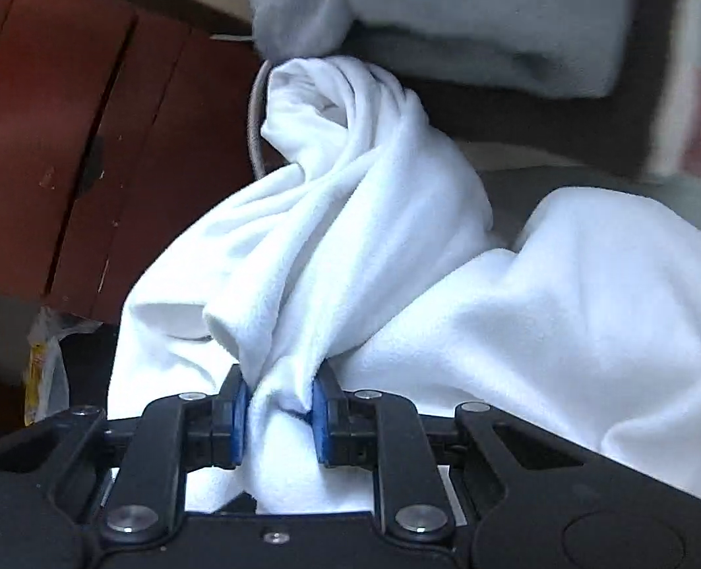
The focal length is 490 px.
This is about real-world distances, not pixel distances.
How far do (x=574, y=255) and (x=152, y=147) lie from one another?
1.387 feet

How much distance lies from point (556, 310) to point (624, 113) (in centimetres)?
12.8

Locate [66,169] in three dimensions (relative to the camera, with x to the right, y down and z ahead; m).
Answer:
(-0.272, -0.114, 0.414)

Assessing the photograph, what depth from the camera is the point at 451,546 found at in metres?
0.059

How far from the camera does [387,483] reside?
0.228 feet

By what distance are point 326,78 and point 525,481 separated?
0.175 meters

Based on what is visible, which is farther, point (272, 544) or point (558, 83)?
point (558, 83)

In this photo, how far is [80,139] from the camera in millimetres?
406

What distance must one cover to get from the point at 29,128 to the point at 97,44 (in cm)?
10.2

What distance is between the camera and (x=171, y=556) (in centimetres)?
5.1

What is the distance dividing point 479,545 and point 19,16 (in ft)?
1.593

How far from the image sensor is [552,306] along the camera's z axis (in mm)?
146

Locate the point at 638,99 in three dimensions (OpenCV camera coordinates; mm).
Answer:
(141, -86, 195)

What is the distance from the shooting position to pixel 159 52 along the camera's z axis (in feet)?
1.359

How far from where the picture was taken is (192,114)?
0.461m

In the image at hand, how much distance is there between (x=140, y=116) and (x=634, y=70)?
1.385 ft

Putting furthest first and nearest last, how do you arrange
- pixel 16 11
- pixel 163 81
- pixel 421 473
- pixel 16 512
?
pixel 163 81
pixel 16 11
pixel 421 473
pixel 16 512

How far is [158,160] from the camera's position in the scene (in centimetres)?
46.2

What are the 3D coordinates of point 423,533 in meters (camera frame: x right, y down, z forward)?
(0.010, 0.032, 0.058)

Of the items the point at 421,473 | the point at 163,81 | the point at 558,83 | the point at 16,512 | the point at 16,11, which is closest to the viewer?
the point at 16,512

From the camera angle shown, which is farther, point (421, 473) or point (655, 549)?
point (421, 473)

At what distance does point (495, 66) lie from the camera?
0.729ft
